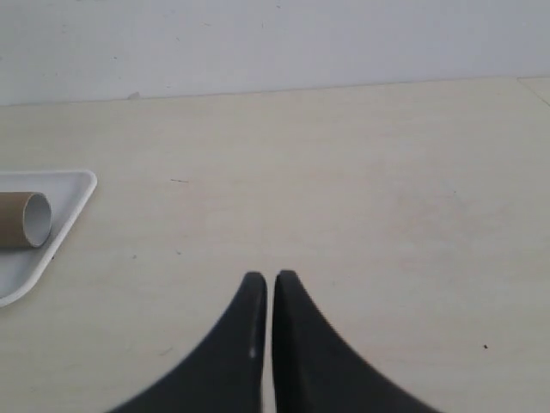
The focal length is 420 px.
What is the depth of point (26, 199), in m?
0.39
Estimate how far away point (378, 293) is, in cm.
33.6
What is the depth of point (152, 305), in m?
0.34
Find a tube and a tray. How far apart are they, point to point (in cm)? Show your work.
Tube: pixel (21, 219), depth ≈ 38.7 cm
Tray: pixel (60, 219), depth ≈ 43.7 cm
Offset in the image plane ≈ 1.0 cm
Depth offset = 43.7 − 38.7 = 5.0 cm
Distance = √(offset in the image plane² + depth offset²) = √(1.0² + 5.0²) = 5.1 cm
